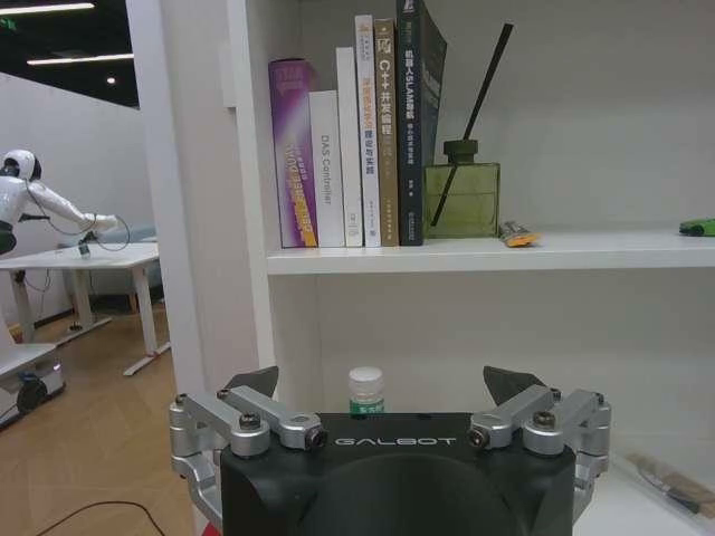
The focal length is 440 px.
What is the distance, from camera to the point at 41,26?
15.148ft

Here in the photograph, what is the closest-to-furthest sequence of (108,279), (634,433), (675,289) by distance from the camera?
(675,289) < (634,433) < (108,279)

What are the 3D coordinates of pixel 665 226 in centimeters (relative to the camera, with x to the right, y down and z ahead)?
(40.3, -6.4, 57.4)

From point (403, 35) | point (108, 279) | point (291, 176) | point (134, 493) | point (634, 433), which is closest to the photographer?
point (403, 35)

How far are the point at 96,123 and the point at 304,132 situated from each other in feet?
15.834

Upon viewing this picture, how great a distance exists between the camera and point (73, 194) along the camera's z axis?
13.089 ft

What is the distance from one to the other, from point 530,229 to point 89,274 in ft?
14.421

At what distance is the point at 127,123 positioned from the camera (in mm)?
4748

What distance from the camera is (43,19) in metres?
4.653

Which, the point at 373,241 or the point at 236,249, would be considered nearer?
the point at 373,241

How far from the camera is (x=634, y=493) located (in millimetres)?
580

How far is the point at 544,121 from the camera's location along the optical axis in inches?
24.33

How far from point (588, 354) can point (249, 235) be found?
0.549m

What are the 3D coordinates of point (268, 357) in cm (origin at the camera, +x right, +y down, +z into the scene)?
(-9.7, 9.0, 47.3)

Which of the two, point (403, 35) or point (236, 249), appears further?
point (236, 249)

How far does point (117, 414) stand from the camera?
2.316m

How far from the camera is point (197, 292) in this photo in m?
0.735

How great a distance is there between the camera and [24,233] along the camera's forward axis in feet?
11.778

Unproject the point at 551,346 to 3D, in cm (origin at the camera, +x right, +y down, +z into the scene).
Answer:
(30.0, 11.3, 68.5)

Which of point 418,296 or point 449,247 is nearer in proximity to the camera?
point 449,247

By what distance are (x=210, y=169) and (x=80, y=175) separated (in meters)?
4.249

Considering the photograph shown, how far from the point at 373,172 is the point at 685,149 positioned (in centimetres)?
46.3

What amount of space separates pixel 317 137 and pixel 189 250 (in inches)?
13.78
